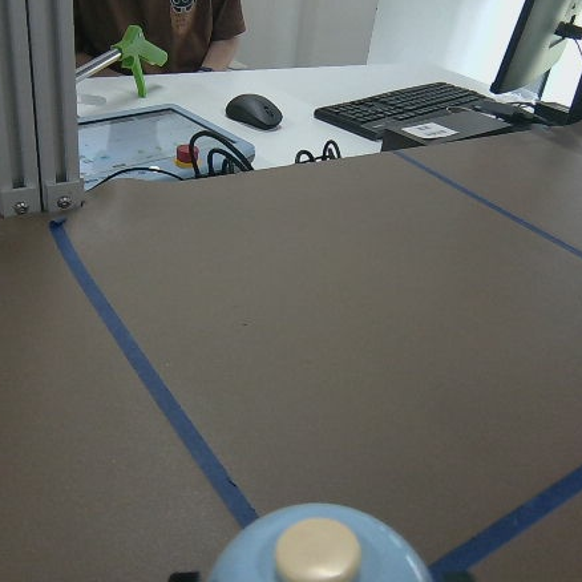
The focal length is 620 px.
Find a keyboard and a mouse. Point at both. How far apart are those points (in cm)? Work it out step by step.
Keyboard: at (403, 108), depth ≈ 115.1 cm
Mouse: at (254, 110), depth ≈ 101.9 cm
Offset across the image ≈ 27.5 cm
Depth offset = 115.1 - 101.9 = 13.2 cm
Total distance = sqrt(offset across the image^2 + depth offset^2) = sqrt(27.5^2 + 13.2^2) = 30.5 cm
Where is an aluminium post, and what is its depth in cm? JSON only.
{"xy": [25, 77], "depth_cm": 43.1}
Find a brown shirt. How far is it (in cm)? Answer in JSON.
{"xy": [154, 3], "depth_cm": 137.7}
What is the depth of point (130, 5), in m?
1.380
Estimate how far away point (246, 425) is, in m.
0.323
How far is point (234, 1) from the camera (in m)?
1.506
